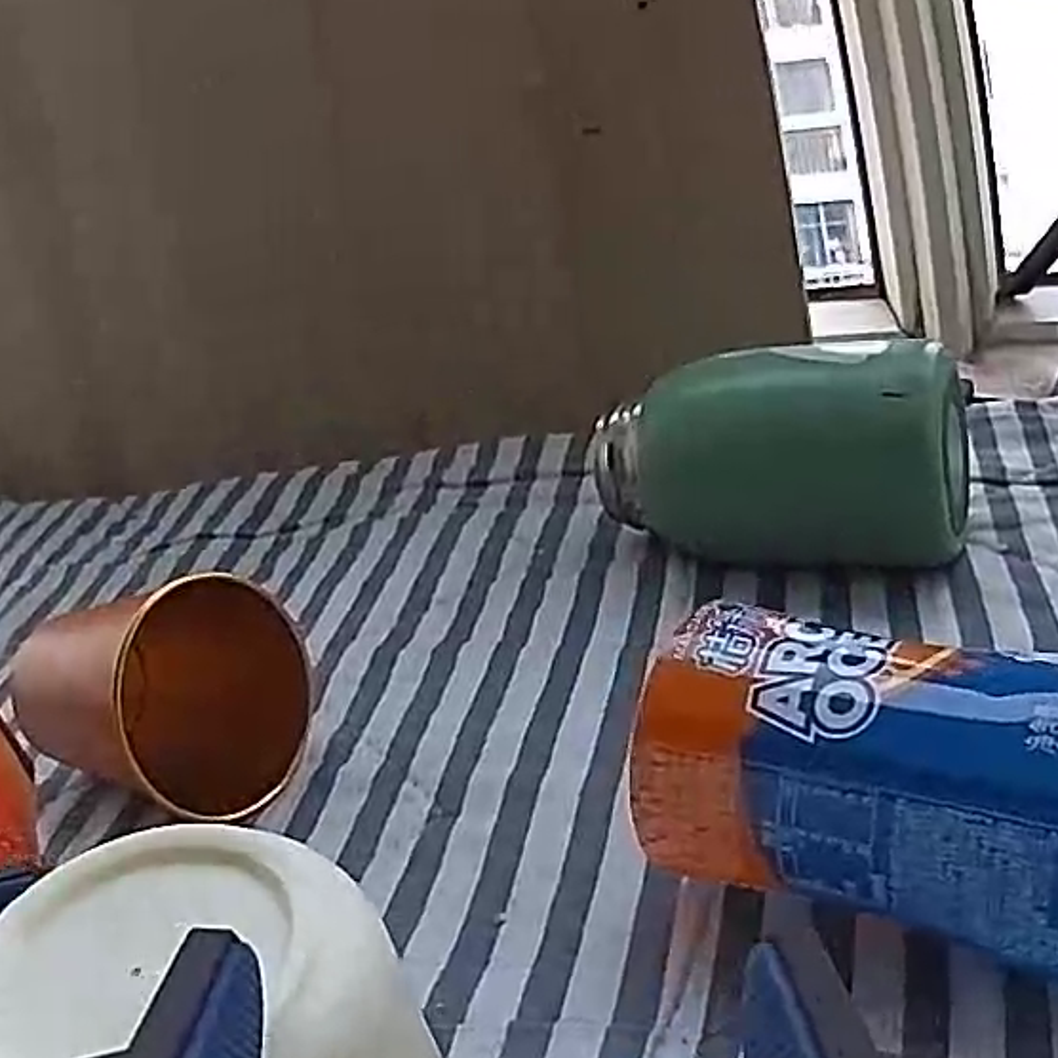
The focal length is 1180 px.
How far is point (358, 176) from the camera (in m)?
0.534
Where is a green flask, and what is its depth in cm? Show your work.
Pixel: (771, 453)
Opposite edges: (780, 347), (780, 566)
Span in pixels = 566 - 347 = 219 px
True span: about 7.3 cm
Depth = focal length * true span / span in pixels = 1180 * 7.3 / 219 = 39.3 cm
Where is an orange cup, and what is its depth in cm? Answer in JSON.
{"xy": [179, 693], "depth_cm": 36.2}
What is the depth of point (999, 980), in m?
0.228
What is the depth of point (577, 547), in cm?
44.3
